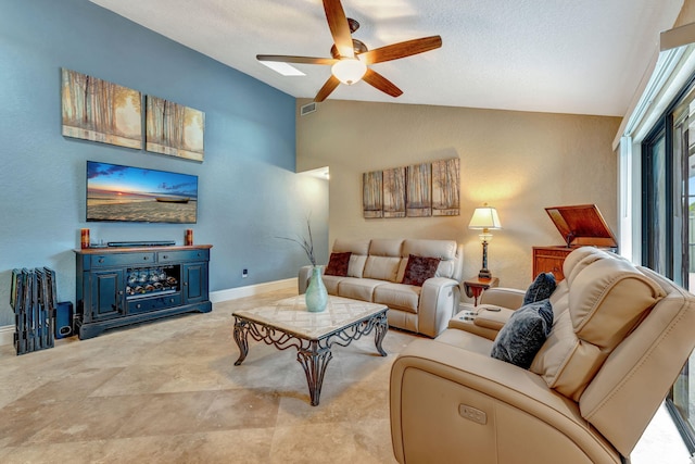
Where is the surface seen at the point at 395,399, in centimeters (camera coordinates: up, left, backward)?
(-69, -20, -120)

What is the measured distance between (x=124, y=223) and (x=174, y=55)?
2.38 m

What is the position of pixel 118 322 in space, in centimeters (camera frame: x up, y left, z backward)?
(-98, 248, -316)

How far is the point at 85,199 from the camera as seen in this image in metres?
3.28

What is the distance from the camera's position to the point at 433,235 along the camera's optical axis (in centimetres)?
407

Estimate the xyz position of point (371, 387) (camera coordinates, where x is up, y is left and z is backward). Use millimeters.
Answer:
(-1100, -173, -2066)

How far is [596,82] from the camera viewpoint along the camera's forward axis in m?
2.22

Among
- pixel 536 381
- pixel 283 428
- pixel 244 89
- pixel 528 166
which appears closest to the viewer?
pixel 536 381

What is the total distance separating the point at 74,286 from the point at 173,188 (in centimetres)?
154

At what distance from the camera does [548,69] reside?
2.20m

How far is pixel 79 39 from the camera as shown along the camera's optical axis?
10.6 feet

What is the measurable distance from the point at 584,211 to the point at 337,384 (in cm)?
247

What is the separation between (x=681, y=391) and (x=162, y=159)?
17.5ft

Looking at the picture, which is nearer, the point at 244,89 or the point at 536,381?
the point at 536,381

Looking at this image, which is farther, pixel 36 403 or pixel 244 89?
pixel 244 89

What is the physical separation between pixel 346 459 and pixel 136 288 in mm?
3218

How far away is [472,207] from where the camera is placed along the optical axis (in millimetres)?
3744

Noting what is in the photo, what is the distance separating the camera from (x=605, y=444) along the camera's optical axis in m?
0.88

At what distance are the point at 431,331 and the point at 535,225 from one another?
1720 millimetres

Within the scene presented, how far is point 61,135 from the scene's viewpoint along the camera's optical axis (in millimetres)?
3125

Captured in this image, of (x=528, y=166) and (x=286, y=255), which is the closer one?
(x=528, y=166)

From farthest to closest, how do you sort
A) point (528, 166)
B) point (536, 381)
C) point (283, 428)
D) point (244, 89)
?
point (244, 89) → point (528, 166) → point (283, 428) → point (536, 381)

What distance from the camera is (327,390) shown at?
2016mm
